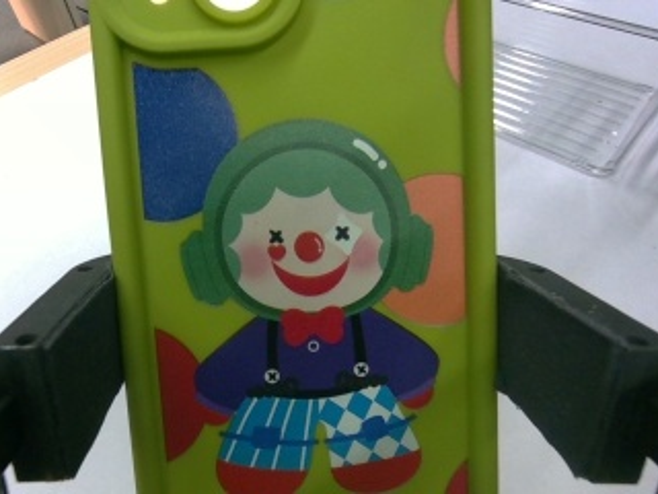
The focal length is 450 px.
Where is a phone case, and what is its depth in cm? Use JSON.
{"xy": [295, 110], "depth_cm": 7.7}
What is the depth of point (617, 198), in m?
0.233
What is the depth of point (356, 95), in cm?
7.7
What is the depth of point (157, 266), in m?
0.081
